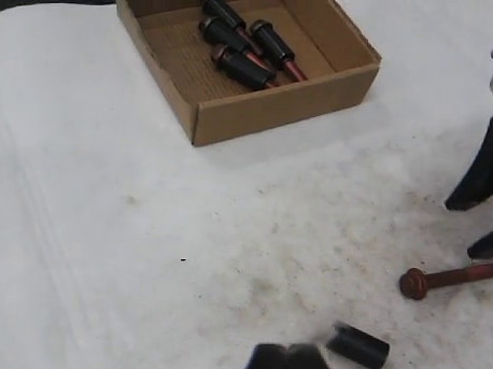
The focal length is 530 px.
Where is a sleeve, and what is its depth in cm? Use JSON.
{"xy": [358, 348], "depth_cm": 30.3}
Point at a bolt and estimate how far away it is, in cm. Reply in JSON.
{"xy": [446, 279], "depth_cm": 34.5}
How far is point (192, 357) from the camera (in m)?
0.30
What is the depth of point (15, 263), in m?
0.31
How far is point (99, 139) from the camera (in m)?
0.37
